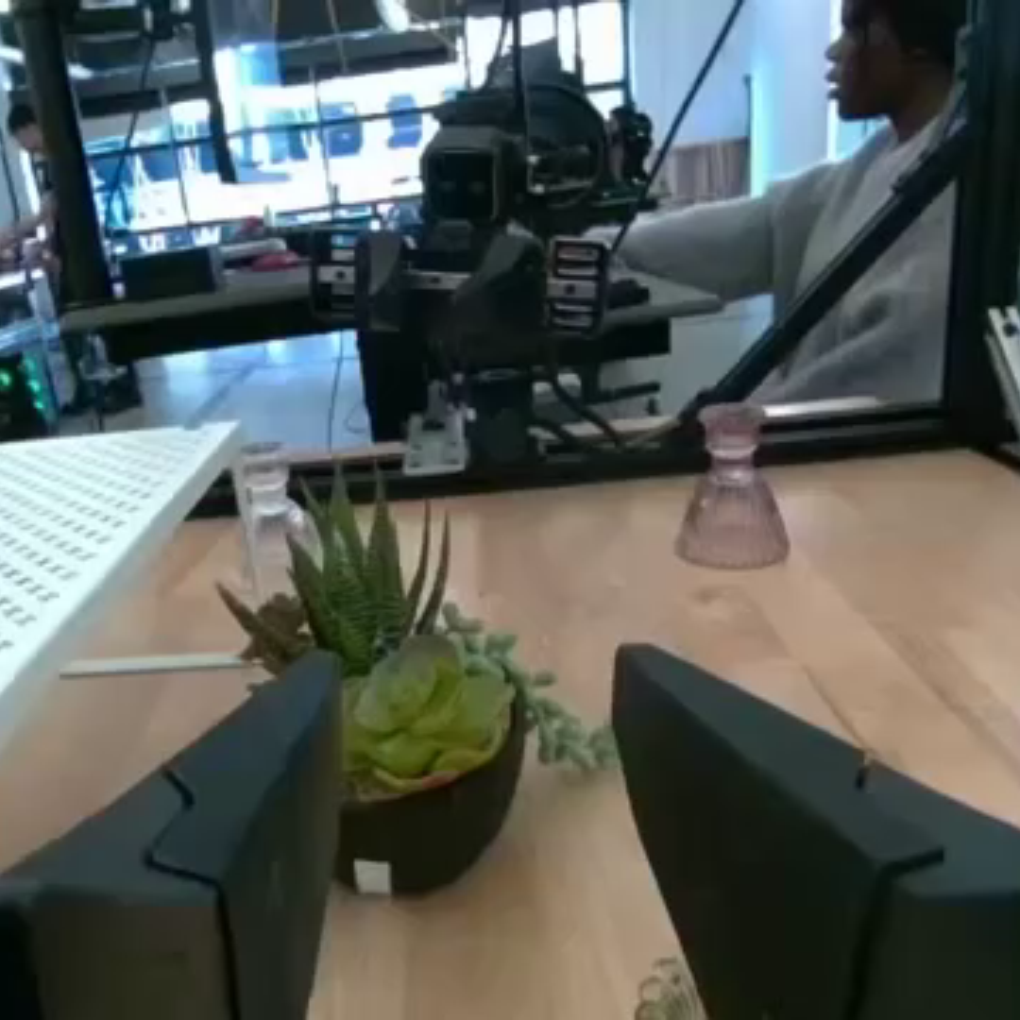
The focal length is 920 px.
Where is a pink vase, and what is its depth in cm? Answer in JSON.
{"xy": [732, 536], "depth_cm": 56.3}
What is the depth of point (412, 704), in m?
0.316
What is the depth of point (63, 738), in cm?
47.1
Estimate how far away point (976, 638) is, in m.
0.451
